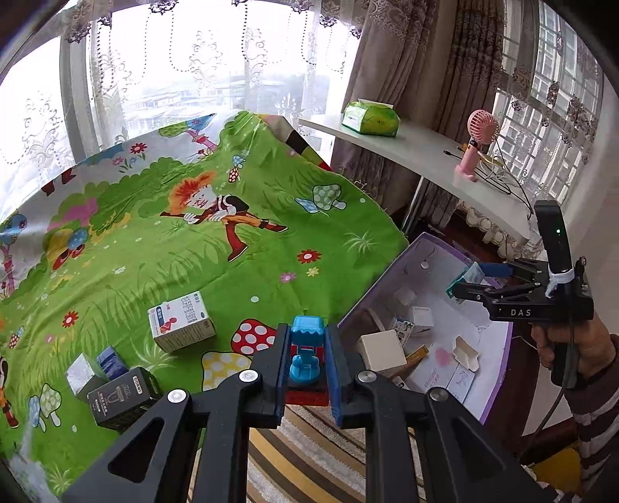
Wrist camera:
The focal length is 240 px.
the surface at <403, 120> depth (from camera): 860 millimeters
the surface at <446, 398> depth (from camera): 60 millimeters
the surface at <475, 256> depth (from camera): 1453 millimeters
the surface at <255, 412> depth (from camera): 66 millimeters
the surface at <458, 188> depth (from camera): 399 millimeters
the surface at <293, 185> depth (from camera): 436 millimeters
